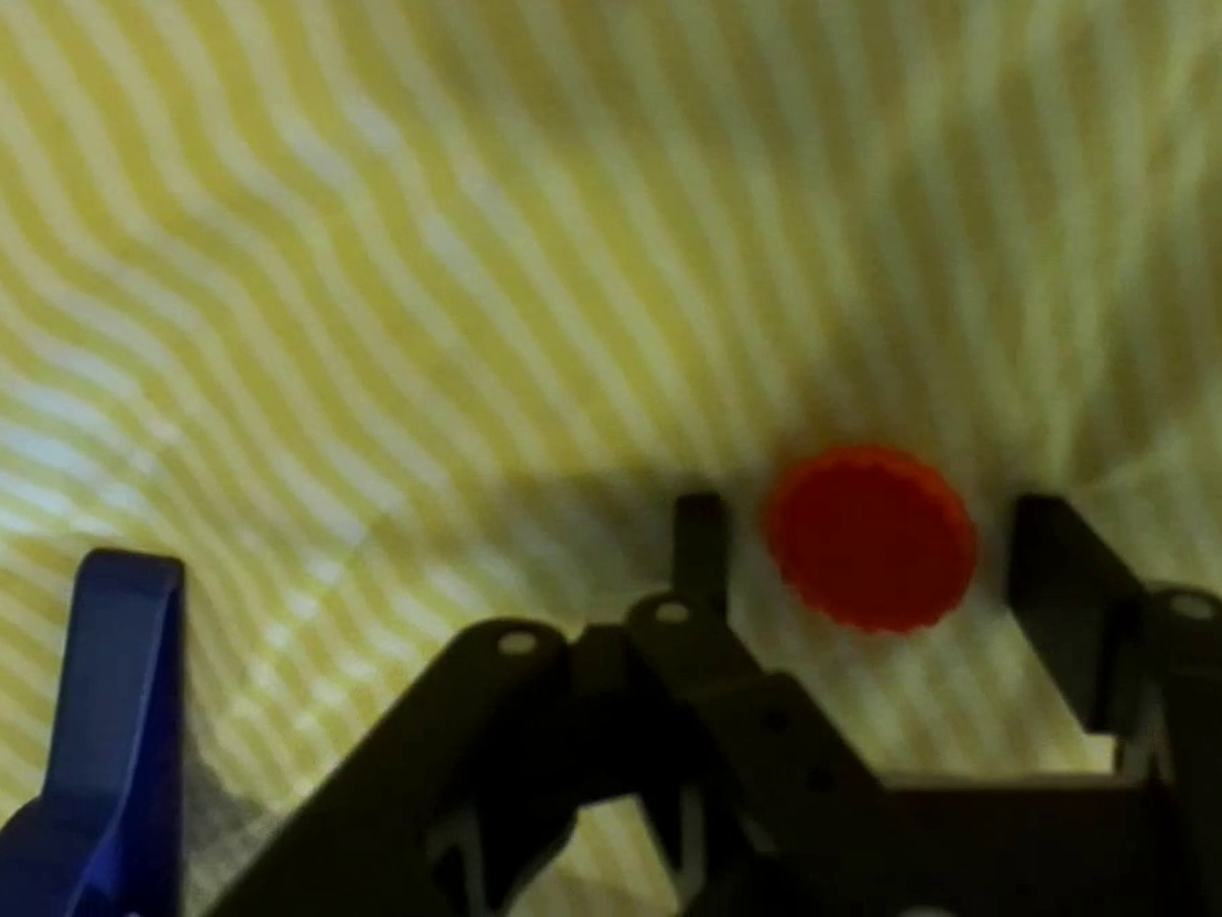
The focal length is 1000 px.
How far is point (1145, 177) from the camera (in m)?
0.13
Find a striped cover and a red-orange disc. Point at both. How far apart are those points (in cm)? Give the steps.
Striped cover: at (374, 247), depth ≈ 13.5 cm
Red-orange disc: at (867, 514), depth ≈ 14.6 cm
Gap across the image ≈ 7.7 cm
Depth gap = 14.6 - 13.5 = 1.1 cm
Total distance = sqrt(gap across the image^2 + depth gap^2) = sqrt(7.7^2 + 1.1^2) = 7.8 cm
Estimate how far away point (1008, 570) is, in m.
0.16
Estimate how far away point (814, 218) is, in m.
0.13
